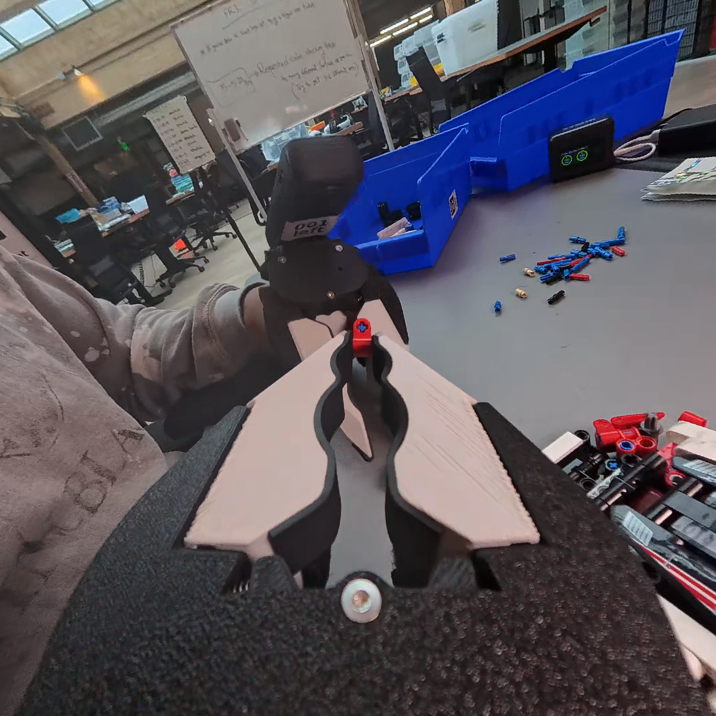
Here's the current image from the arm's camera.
**Question:** How much greater is the camera distance to the blue plastic bin at (492, 166) than to the small red connector at (362, 335), in centimeters? Use a full sentence.
**Answer:** How much farther the blue plastic bin at (492, 166) is than the small red connector at (362, 335) from the camera: 41.7 cm.

**Question:** Compared with pixel (426, 459), is pixel (714, 565) farther from the camera? Return a boolean.
**Answer:** true

**Question:** Report the depth value at pixel (339, 710). Answer in centimeters. Use a full sentence.
**Answer:** In this image, the depth of pixel (339, 710) is roughly 4.0 cm.

**Question:** does pixel (648, 227) sit closer to the lens than pixel (360, 312) does
Return a boolean.
**Answer:** false

**Question:** How distant is the small red connector at (362, 335) from the blue plastic bin at (492, 166), in centimeters? Use a full sentence.
**Answer:** From the blue plastic bin at (492, 166) to the small red connector at (362, 335) it is 54.6 cm.

**Question:** As seen in the photo, which lies farther from the camera: pixel (582, 1) or pixel (711, 85)? Use a full sentence.
**Answer:** From the camera's viewpoint, the farther of pixel (582, 1) and pixel (711, 85) is pixel (582, 1).

**Question:** How distant is pixel (711, 85) from pixel (360, 312), in centimeters? Use a full sentence.
**Answer:** The actual distance between pixel (360, 312) and pixel (711, 85) is close to 429.9 cm.

